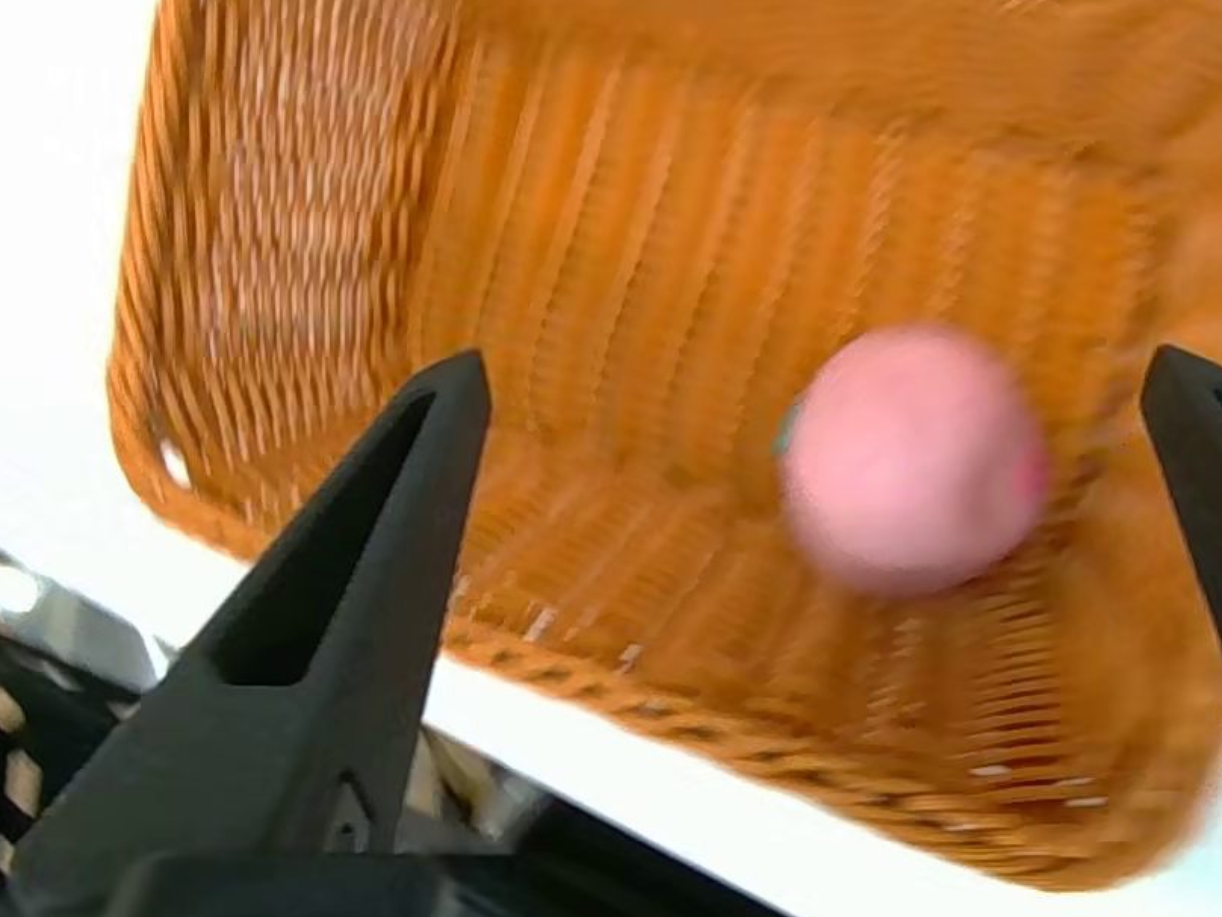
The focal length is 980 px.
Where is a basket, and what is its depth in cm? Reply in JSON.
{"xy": [602, 250], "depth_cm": 33.3}
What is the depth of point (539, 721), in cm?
35.1
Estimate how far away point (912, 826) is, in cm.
20.7
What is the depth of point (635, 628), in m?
0.253
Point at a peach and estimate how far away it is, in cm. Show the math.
Location: (911, 457)
Opposite edges: (889, 330), (933, 592)
Apparent size = √((933 - 889)² + (592 - 330)²) = 266 px
True size ≈ 6.9 cm
Distance from the camera = focal length · true size / apparent size = 980 · 6.9 / 266 = 25.4 cm
